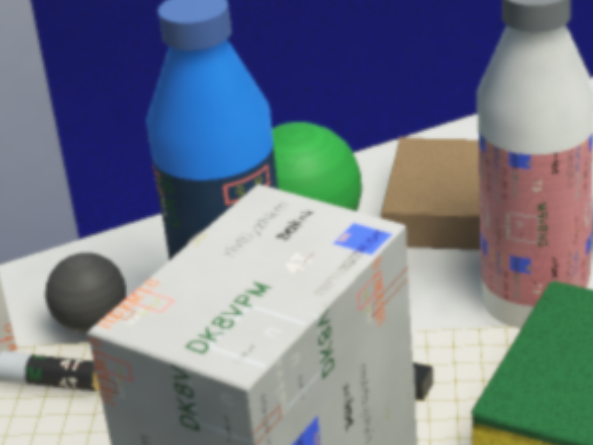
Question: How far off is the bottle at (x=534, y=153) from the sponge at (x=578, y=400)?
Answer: About 11.5 cm

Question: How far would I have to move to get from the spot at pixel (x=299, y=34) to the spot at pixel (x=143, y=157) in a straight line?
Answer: About 43.7 cm

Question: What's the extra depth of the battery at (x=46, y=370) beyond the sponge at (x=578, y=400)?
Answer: About 9.4 cm

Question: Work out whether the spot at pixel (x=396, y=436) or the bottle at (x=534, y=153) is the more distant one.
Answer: The bottle at (x=534, y=153)

